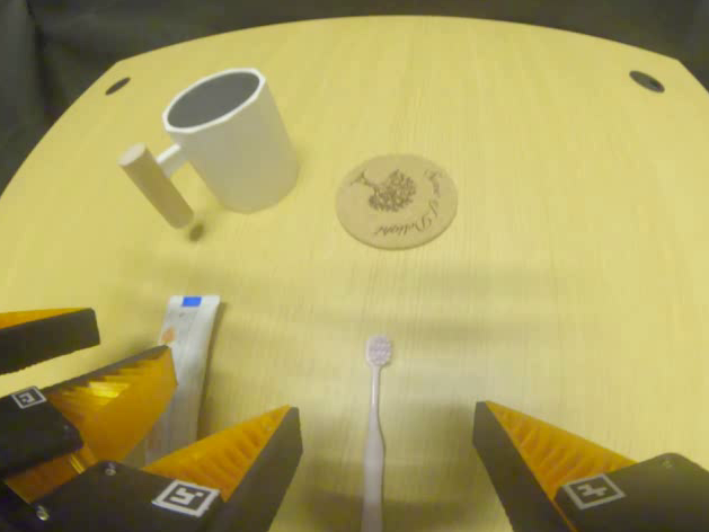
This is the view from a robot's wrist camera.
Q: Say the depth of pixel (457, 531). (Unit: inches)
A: 5.9
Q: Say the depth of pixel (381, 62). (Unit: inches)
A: 15.9
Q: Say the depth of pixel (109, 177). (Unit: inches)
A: 14.4
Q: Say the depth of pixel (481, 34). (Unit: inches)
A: 16.9
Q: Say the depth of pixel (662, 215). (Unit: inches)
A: 9.1
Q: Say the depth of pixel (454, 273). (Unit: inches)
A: 9.3
